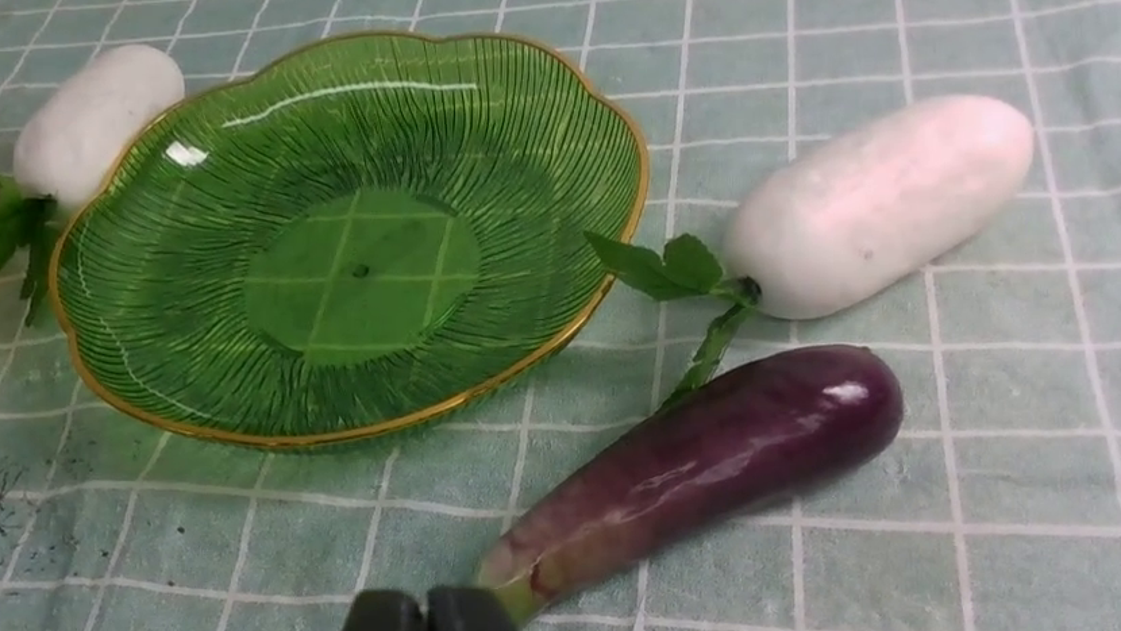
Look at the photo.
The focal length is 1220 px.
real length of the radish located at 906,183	12.0 cm
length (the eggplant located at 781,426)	14.6 cm
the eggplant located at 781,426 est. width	3.9 cm
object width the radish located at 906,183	5.5 cm
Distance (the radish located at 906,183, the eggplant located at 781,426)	11.4 cm
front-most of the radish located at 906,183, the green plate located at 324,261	the radish
